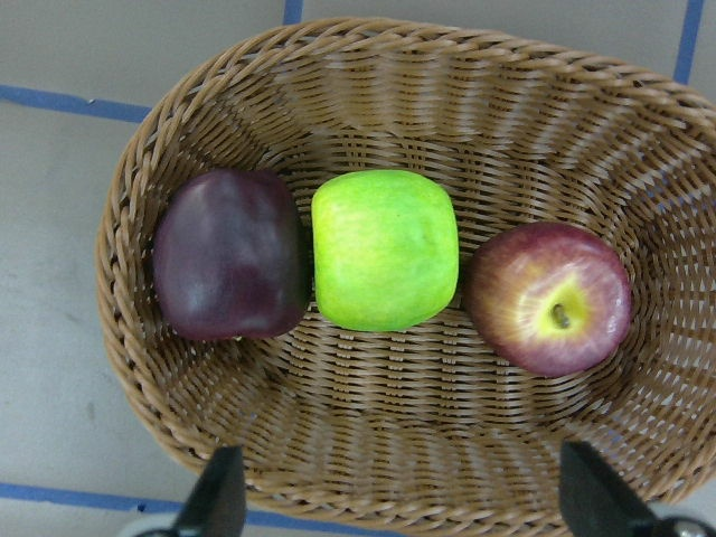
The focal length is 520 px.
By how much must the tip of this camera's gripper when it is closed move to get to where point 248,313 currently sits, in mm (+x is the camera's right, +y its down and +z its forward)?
(-63, -37, 79)

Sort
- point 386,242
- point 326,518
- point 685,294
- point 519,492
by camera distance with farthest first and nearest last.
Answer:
1. point 685,294
2. point 519,492
3. point 326,518
4. point 386,242

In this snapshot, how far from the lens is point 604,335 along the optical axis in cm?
24.2

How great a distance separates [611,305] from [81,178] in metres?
0.291

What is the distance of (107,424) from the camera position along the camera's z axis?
31.7 cm

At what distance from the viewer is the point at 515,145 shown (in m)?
0.300

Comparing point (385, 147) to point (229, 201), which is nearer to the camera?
point (229, 201)

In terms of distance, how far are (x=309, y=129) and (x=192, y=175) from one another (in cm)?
6.9

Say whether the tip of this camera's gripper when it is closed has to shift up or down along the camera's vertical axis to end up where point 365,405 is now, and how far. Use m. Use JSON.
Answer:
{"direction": "down", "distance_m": 0.024}

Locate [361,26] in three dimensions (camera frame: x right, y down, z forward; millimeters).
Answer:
(1, -111, 239)

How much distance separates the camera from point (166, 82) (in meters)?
0.295

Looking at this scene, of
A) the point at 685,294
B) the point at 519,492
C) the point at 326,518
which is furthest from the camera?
the point at 685,294

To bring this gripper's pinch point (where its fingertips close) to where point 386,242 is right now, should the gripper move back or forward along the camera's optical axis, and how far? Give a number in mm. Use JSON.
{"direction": "forward", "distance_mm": 67}

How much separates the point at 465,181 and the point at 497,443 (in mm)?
155

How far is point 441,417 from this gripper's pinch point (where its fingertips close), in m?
0.161

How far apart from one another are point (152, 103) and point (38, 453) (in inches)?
8.75

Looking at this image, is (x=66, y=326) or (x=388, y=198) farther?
(x=66, y=326)

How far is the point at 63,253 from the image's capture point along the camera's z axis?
303 millimetres

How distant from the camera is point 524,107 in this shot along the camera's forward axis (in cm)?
27.4

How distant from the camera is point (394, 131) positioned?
294 millimetres

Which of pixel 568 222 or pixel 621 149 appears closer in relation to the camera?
pixel 621 149

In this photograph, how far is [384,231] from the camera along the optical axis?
0.227 metres

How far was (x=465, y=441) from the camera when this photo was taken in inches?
12.05

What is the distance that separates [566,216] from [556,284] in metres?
0.086

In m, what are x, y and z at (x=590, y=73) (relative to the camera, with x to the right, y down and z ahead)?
(0.110, -0.094, 0.250)

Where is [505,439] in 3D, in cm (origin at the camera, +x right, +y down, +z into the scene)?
(8.6, 10.2, 31.0)

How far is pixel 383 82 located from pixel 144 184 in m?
0.125
